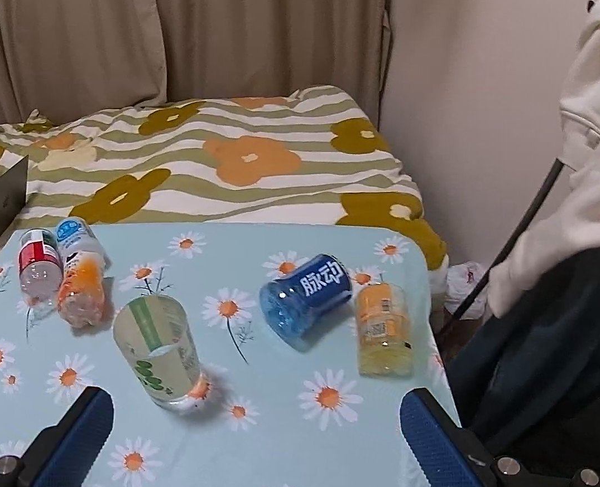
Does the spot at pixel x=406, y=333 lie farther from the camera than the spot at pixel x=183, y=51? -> No.
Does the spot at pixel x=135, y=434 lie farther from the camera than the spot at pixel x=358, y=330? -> No.
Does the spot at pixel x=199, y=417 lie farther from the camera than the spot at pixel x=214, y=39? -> No.
